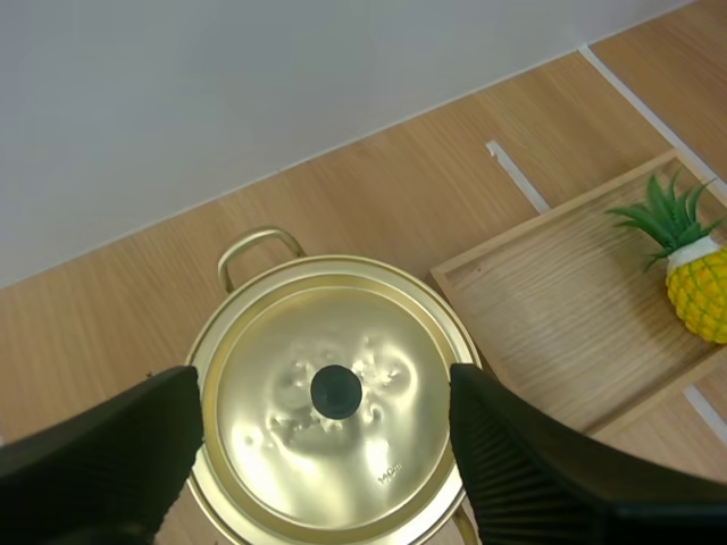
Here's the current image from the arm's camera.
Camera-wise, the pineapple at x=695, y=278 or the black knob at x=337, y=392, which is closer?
the black knob
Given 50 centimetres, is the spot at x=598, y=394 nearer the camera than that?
yes
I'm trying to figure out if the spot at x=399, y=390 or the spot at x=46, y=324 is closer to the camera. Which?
the spot at x=399, y=390
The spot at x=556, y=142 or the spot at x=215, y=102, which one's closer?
the spot at x=215, y=102
